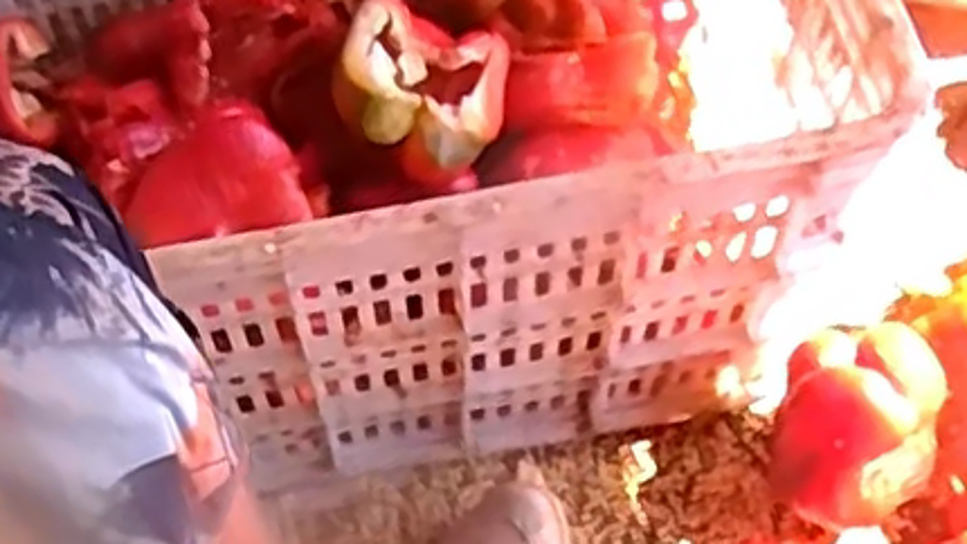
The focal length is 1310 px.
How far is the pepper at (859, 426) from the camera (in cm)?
75.0
